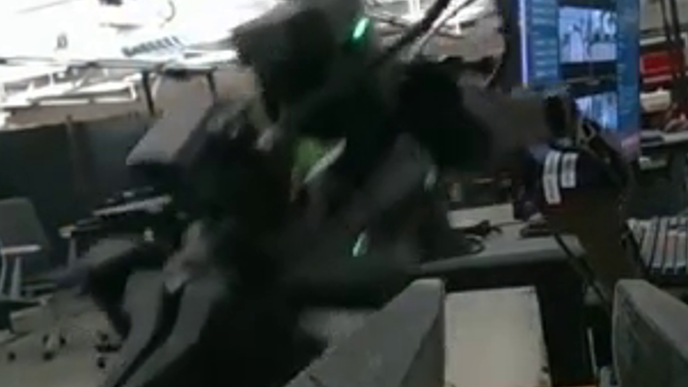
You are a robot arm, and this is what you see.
[request] Work out how far point x=290, y=120 is from the camera's viewpoint. Report lengths in m. No need to be exact. Return JSON.
[reply] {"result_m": 0.3}
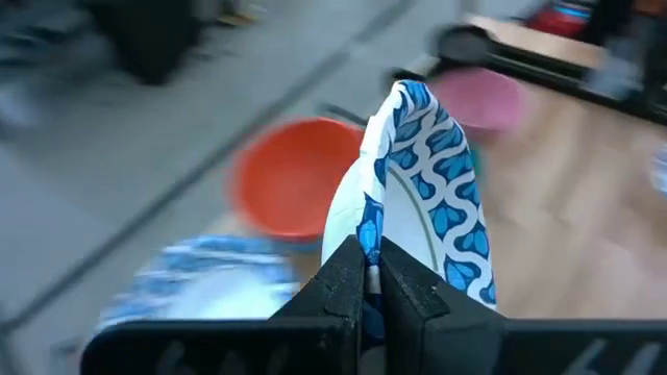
[request] Work out how far point x=154, y=129 is from the camera's viewpoint. Report lengths in m. No need to be exact. Return JSON.
[reply] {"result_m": 2.1}
